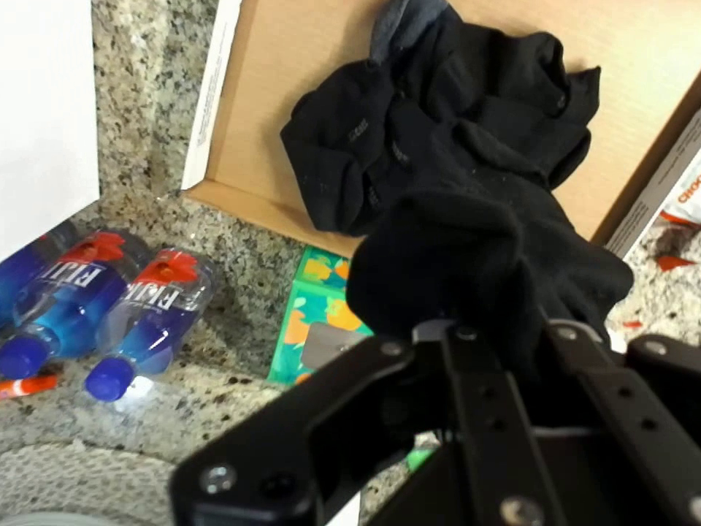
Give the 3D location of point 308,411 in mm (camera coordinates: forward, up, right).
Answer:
(100, -28, -8)

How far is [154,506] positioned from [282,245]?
48.5cm

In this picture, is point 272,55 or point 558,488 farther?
point 272,55

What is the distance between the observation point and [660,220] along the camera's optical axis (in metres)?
0.50

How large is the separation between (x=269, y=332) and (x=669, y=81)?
45.9 centimetres

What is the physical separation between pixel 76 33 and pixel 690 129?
52.2 cm

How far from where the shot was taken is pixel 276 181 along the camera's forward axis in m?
0.52

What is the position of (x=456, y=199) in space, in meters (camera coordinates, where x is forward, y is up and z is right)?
(0.144, 0.017, 0.029)

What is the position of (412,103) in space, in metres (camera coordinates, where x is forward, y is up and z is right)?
(0.445, 0.133, 0.052)

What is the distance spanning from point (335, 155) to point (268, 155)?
78mm

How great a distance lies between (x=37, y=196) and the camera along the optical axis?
48.1cm

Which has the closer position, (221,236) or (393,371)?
(393,371)

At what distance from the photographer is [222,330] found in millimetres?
590

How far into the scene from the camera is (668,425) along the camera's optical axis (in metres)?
0.08

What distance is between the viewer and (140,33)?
1.547ft

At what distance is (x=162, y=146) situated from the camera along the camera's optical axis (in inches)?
20.42

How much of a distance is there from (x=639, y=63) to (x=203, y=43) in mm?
370

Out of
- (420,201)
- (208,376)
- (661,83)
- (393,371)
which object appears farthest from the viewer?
(208,376)

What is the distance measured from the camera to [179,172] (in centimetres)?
53.1

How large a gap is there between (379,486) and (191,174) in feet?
1.18

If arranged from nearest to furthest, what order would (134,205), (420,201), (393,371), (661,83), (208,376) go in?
(393,371)
(420,201)
(661,83)
(208,376)
(134,205)

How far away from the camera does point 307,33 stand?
45.3 centimetres
